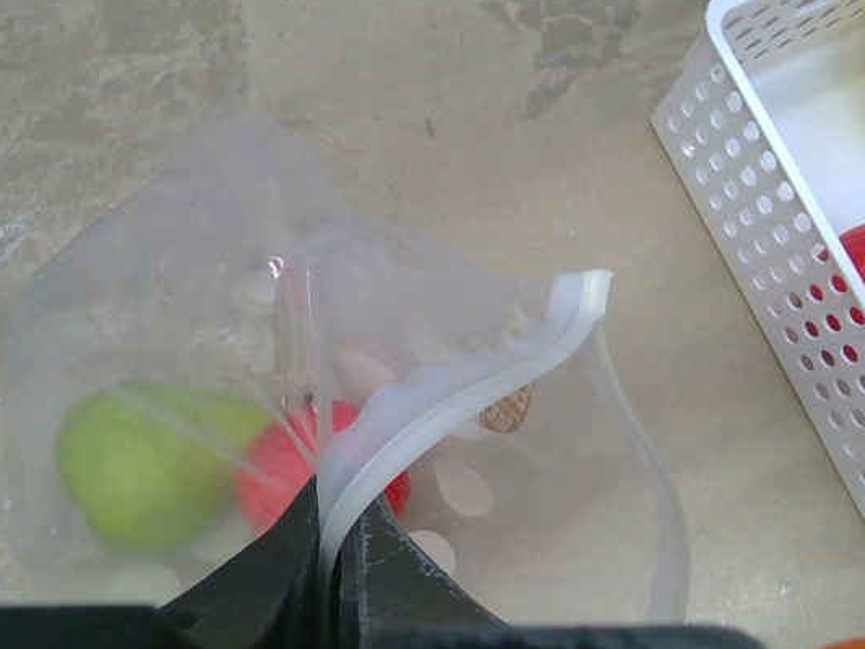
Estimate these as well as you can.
1. Would you say the green pear @ (154, 438) is wider than 4 cm?
A) Yes
B) No
A)
2. How far back from the lens is the green pear @ (154, 438)?
A) 27.1 cm
B) 115.7 cm
C) 13.1 cm
D) 56.0 cm
A)
3. I'd like the distance from the camera to the basket.
A) 56.6 cm
B) 107.8 cm
C) 29.7 cm
C)
